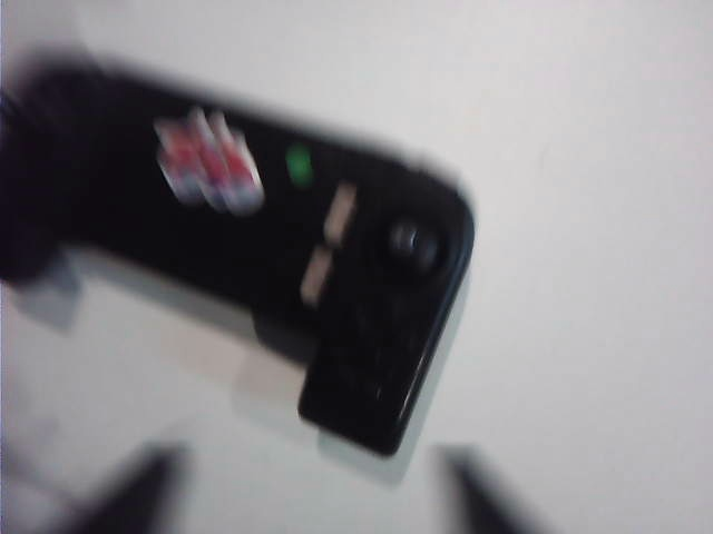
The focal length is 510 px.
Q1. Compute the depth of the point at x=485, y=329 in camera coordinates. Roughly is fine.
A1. 21 centimetres.

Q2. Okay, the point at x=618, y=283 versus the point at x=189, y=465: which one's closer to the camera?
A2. The point at x=618, y=283.

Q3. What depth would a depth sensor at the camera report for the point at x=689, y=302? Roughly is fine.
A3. 19 centimetres.

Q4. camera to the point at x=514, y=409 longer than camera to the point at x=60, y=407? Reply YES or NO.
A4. NO.

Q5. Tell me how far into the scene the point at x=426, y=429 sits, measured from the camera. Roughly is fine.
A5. 21 centimetres.

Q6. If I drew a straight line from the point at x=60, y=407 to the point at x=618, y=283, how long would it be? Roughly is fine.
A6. 27 centimetres.

